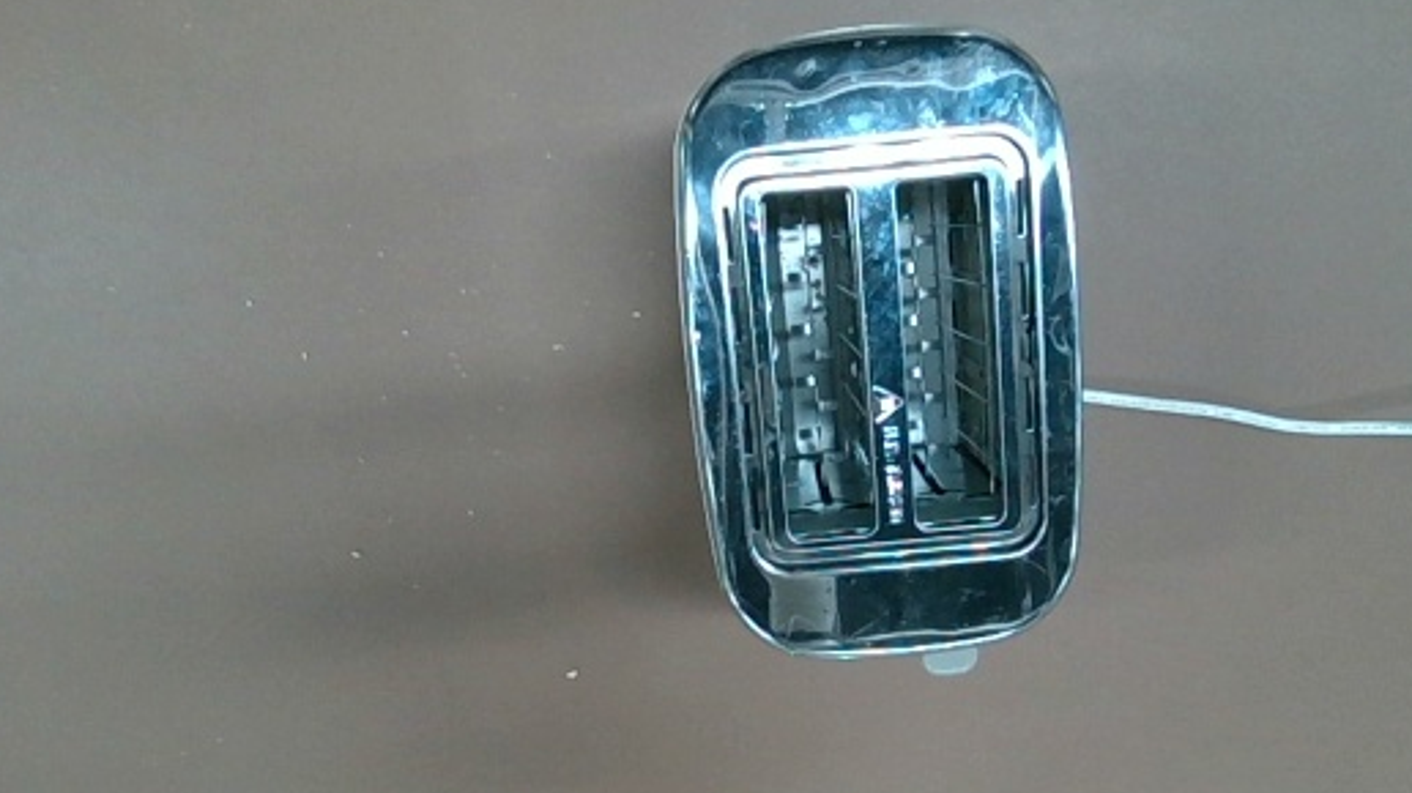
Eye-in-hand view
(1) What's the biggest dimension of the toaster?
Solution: about 24.2 centimeters
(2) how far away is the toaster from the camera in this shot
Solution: about 41.5 centimeters
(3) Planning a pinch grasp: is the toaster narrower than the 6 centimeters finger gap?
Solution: no
